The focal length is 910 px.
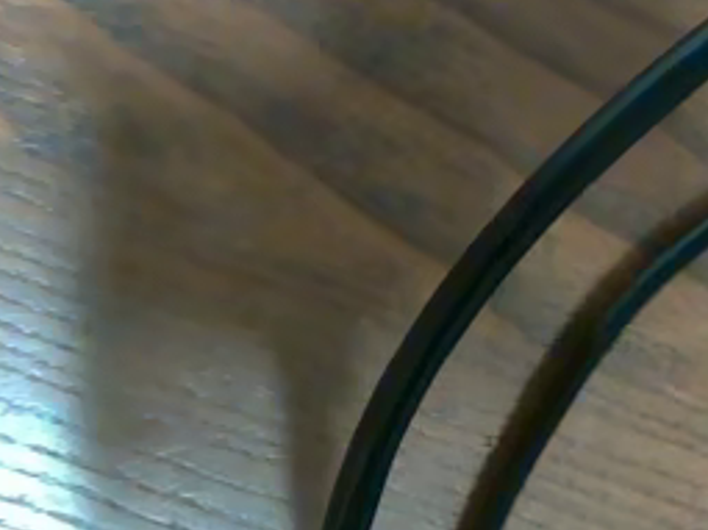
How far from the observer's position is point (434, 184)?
0.437ft

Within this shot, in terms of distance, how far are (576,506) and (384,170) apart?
0.199 feet

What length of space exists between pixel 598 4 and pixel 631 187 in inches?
1.07

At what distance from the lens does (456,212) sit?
0.134m

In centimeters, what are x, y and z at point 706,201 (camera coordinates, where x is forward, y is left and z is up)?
(14.0, -5.4, 1.0)

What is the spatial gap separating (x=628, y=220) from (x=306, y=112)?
51mm

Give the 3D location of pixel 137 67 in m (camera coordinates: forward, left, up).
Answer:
(0.125, 0.030, 0.027)

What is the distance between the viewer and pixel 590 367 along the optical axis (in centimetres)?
13.9

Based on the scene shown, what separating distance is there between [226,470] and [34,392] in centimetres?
3.0

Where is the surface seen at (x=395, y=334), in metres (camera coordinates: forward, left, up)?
(0.134, -0.006, -0.010)

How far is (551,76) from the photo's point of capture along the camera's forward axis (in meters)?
0.135

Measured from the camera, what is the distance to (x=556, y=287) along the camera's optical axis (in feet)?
0.451

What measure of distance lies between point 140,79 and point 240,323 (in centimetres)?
3.7

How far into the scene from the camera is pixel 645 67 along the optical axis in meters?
0.136

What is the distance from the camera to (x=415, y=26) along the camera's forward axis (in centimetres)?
13.1

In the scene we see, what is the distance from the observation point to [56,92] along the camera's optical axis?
4.87 inches

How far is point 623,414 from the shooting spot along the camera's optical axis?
0.141 m
